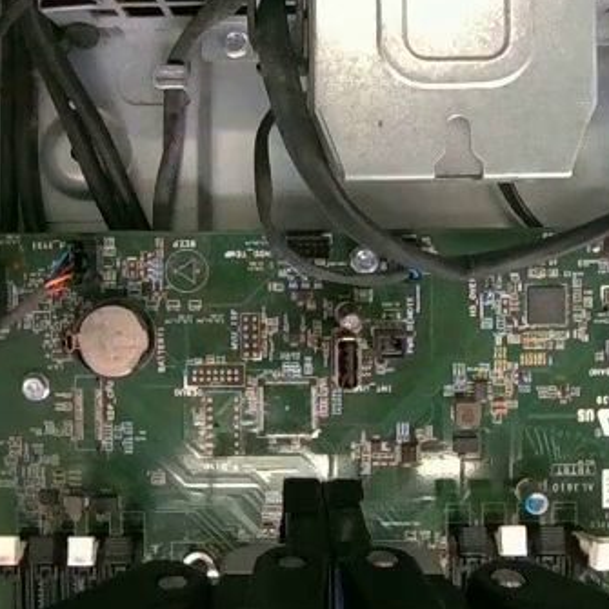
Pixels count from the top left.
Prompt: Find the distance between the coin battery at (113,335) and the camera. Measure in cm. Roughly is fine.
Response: 20

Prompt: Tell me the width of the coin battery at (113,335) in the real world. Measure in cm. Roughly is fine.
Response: 2

